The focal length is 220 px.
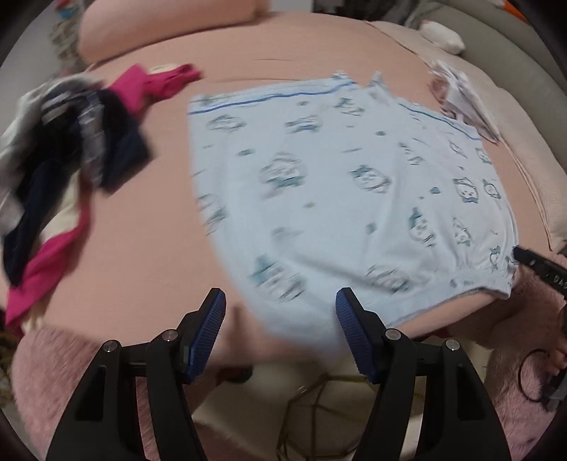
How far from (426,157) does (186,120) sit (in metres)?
0.30

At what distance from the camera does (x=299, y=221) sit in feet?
0.55

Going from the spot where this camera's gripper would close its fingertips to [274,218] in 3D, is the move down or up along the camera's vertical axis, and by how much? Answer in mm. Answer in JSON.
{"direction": "up", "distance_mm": 48}

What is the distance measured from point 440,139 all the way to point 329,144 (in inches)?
7.57

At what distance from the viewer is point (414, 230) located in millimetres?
167

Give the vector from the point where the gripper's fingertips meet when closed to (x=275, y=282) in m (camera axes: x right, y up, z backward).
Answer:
(-0.002, 0.003, -0.018)

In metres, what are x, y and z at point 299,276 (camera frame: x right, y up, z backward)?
(0.014, -0.028, -0.150)

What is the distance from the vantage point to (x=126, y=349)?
64 mm

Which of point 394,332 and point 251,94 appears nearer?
point 394,332

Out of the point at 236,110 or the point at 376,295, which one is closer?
the point at 376,295

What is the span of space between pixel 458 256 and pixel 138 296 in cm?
28.7

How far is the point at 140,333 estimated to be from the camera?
0.13 metres

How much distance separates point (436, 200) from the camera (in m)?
0.18

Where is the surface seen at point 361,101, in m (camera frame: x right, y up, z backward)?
(0.115, 0.186, -0.246)

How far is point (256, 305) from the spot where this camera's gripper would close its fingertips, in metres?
0.02

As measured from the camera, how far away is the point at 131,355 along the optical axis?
2.44 inches

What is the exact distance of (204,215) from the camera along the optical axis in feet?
0.56

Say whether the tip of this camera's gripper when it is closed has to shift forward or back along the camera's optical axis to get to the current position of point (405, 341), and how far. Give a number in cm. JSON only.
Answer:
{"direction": "back", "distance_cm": 6.3}

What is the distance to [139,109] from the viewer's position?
0.735 feet

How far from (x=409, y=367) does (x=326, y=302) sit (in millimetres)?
89

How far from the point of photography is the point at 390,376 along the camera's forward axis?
5.2cm

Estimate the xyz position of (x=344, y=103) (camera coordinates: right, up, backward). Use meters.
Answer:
(0.087, 0.174, -0.242)

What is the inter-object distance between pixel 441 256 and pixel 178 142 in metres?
0.29

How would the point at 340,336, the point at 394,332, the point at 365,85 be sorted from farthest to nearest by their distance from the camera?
the point at 365,85, the point at 340,336, the point at 394,332

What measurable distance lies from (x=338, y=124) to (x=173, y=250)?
0.711ft

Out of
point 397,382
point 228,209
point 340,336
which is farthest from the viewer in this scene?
point 228,209
